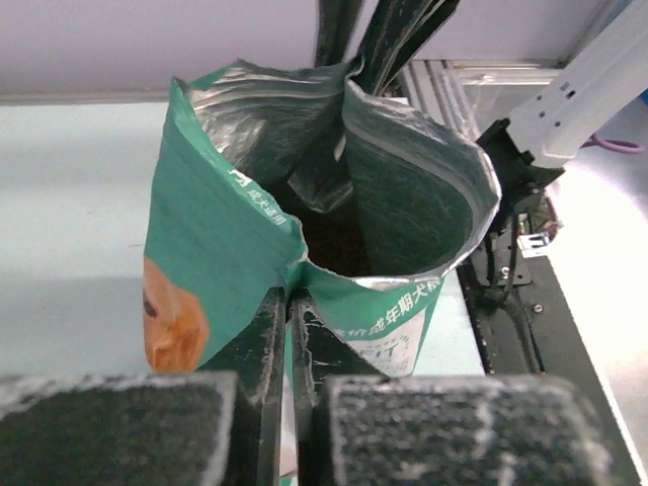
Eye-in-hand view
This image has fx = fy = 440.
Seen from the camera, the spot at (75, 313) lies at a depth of 47.2 centimetres.
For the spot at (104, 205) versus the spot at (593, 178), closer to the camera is the spot at (104, 205).
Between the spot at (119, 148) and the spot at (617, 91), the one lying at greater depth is the spot at (119, 148).
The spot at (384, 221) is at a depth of 20.2 centimetres.
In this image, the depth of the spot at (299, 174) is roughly 21.1 centimetres.
